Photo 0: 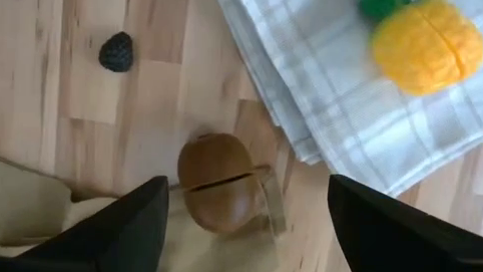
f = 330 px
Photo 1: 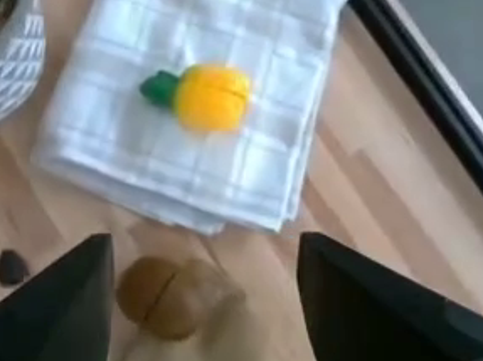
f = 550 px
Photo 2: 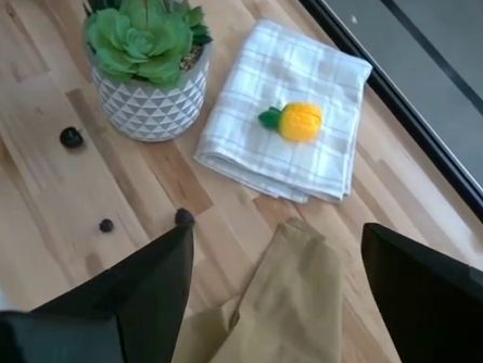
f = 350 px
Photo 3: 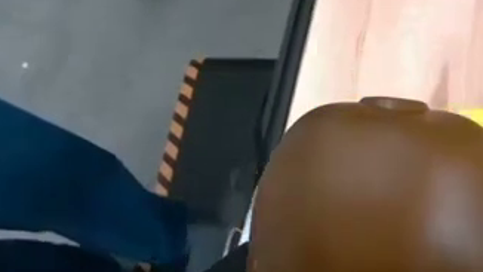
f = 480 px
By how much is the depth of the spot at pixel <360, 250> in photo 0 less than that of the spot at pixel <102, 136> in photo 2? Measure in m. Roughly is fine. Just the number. 0.36
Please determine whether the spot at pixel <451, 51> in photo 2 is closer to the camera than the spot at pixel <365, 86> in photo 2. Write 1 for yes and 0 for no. 0
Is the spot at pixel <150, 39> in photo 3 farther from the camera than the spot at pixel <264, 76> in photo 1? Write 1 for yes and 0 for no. 1
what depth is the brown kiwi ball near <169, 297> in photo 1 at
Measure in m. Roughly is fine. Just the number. 0.37
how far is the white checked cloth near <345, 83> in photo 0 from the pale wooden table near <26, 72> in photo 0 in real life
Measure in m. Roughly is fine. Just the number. 0.23
